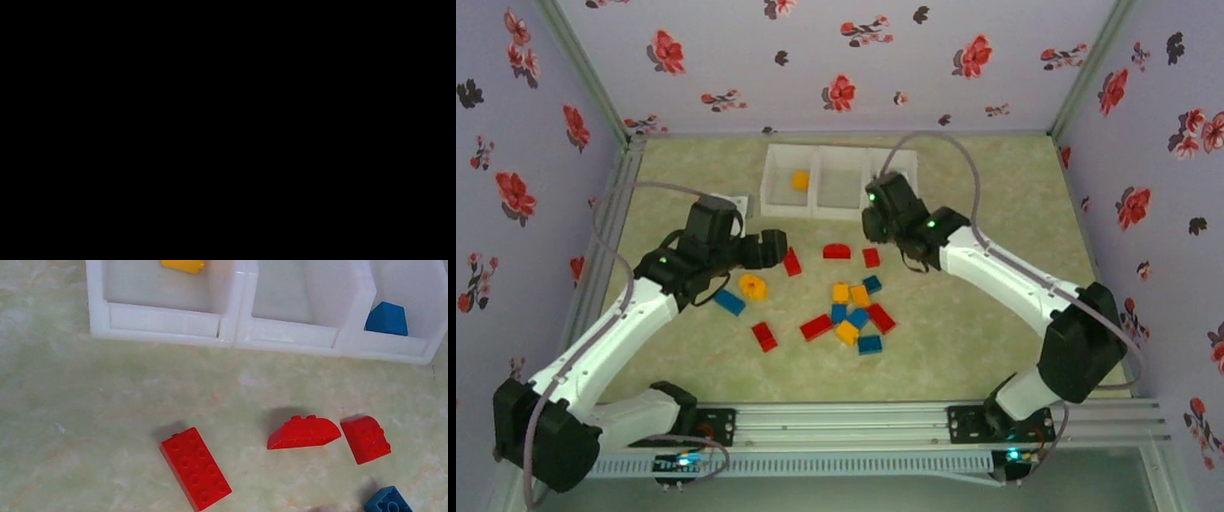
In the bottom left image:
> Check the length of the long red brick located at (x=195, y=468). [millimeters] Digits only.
64
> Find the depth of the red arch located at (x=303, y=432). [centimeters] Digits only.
30
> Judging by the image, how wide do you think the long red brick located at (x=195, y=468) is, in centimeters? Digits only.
3
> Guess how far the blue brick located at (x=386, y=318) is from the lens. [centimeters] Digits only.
38
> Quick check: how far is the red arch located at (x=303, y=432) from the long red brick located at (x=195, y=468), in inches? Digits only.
4
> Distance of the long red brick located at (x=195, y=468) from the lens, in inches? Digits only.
11
